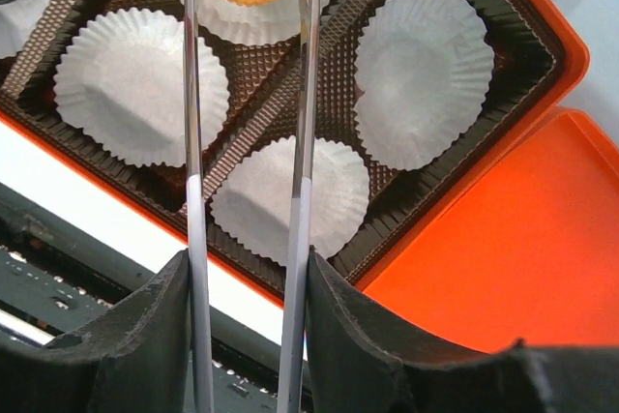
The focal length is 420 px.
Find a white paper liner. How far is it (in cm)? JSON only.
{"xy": [426, 53], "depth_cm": 23.9}
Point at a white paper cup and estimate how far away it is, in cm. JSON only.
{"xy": [118, 90], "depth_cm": 23.6}
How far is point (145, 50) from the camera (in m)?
0.224
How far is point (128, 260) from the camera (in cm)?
29.2
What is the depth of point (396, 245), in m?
0.243
